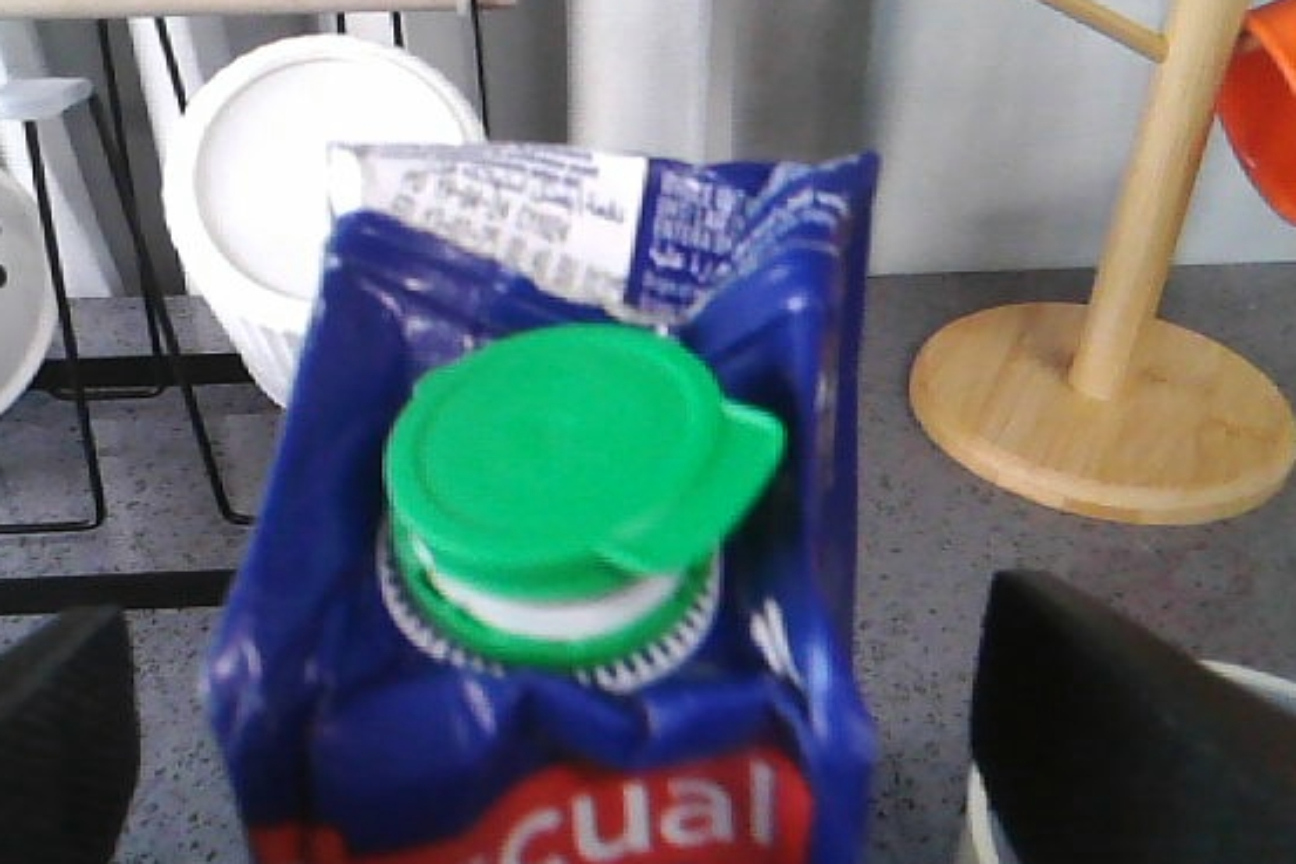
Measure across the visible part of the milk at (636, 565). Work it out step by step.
Actual size ~ 5.0 cm
Edges: (245, 562), (855, 567)
Size in pixels = sqrt((855 - 245)**2 + (567 - 562)**2) = 610 px
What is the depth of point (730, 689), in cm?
8.4
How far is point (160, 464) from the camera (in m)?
0.413
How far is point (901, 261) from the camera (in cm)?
53.6
